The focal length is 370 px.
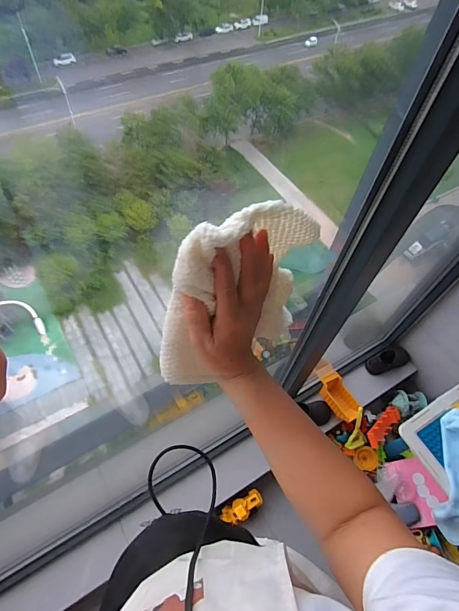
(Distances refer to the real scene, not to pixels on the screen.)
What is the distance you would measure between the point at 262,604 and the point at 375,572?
0.09 meters

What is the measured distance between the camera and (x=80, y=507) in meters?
1.21

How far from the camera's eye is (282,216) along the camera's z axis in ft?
1.14

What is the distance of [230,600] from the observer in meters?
0.27

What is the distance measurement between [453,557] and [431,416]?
0.48 meters

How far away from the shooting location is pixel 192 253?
0.31m

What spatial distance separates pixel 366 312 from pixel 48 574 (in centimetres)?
142.6

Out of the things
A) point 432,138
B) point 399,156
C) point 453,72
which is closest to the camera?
point 453,72

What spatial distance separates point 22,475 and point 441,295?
5.016ft

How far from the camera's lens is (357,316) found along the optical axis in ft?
5.05

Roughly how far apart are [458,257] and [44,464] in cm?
149.5

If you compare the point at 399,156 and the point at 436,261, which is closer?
the point at 399,156

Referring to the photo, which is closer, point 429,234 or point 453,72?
point 453,72

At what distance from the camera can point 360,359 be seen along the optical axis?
147.4 centimetres

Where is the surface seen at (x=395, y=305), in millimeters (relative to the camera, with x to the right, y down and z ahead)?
(658, -1, 1464)

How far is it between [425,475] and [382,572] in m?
1.14

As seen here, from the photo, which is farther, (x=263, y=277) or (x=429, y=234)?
(x=429, y=234)

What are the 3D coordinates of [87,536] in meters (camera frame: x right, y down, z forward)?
(-0.452, 0.737, 1.182)

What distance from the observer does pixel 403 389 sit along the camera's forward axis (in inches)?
57.09

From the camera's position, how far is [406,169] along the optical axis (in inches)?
16.83

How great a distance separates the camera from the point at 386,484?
123.3cm

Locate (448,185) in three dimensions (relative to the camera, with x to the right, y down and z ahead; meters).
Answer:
(0.640, -0.350, 1.081)

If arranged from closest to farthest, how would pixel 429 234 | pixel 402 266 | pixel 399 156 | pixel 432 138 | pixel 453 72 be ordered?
1. pixel 453 72
2. pixel 432 138
3. pixel 399 156
4. pixel 429 234
5. pixel 402 266
